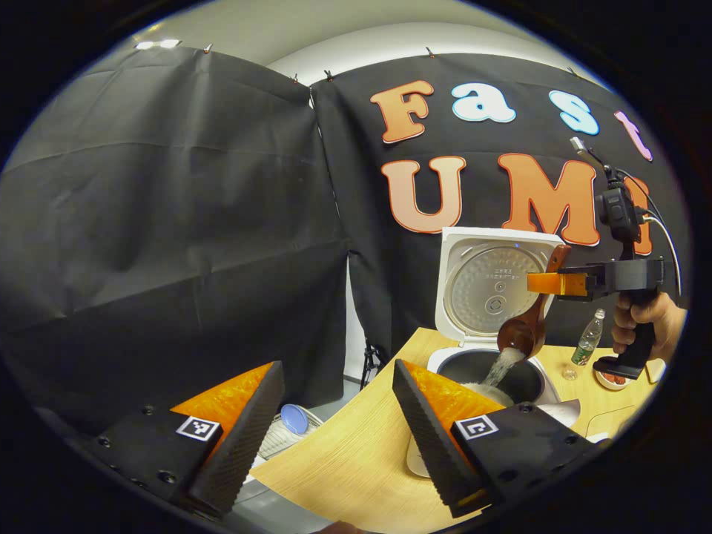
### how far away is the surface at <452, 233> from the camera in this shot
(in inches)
Measured from the camera, the surface at <452, 233> is 15.3 in away.

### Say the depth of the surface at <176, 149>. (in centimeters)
The z-distance from the camera to the surface at <176, 149> is 41.0 cm.

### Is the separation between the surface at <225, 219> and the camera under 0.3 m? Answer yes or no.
No

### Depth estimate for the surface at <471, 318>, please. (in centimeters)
The estimated depth of the surface at <471, 318> from the camera is 44.1 cm.

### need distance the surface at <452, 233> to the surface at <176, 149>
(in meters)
Measured point to point, the surface at <452, 233> and the surface at <176, 149> are 0.690 m apart.

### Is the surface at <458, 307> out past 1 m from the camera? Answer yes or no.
No

